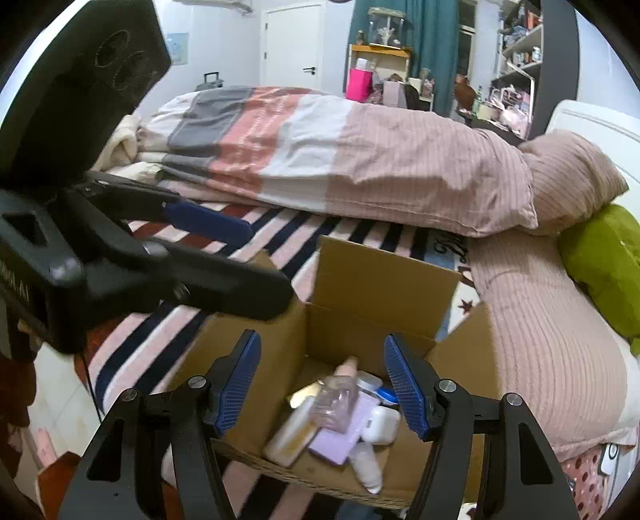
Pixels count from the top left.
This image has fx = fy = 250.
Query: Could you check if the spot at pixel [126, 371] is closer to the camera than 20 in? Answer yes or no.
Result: yes
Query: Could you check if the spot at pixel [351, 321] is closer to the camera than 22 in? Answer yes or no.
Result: yes
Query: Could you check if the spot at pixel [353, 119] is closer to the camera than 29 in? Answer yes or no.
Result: yes
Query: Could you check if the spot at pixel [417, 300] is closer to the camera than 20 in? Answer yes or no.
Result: yes
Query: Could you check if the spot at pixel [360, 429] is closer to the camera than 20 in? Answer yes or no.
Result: yes
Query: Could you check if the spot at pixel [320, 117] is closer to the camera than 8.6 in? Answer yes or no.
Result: no
